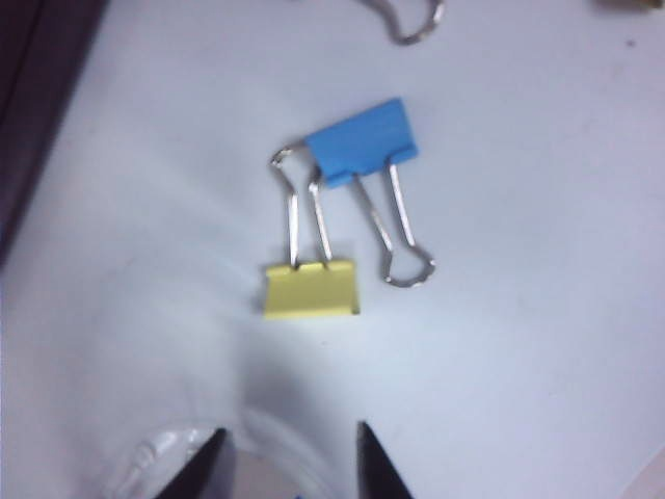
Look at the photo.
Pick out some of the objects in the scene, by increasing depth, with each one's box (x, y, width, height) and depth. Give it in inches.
1. blue binder clip: [303, 99, 132, 189]; 4.7 in
2. yellow binder clip: [264, 146, 96, 173]; 5.2 in

